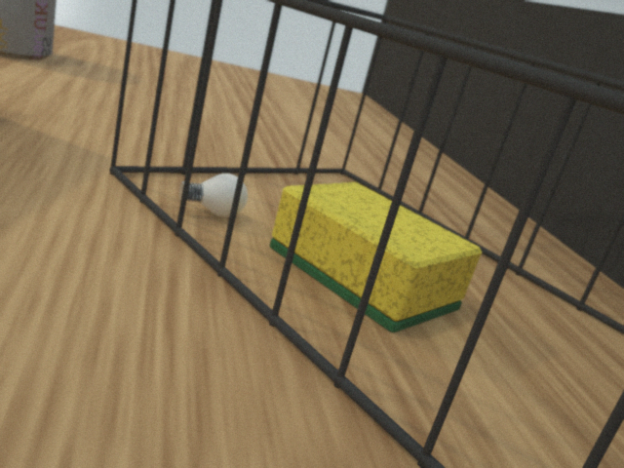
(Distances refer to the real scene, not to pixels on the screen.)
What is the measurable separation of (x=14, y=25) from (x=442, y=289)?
526 mm

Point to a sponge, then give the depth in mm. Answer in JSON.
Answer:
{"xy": [348, 245], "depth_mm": 302}

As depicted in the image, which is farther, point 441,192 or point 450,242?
point 441,192

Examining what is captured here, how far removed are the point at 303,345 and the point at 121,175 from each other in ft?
0.628

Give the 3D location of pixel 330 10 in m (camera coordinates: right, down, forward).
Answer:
(0.007, -0.084, 0.227)

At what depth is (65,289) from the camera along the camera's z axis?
0.256 metres

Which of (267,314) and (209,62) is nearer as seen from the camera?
(267,314)

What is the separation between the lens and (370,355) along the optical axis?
26.7 centimetres

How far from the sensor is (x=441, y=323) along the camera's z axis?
0.313 m

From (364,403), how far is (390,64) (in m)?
0.779

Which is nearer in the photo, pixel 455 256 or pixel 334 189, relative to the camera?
pixel 455 256

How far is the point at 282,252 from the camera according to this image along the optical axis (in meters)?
0.338

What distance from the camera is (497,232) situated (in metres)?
0.483

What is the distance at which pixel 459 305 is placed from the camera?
0.328 m

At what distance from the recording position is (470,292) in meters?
0.360

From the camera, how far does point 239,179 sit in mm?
280

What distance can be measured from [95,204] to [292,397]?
181mm

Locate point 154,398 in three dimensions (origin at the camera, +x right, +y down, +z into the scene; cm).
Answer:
(-5.4, 5.6, 20.7)
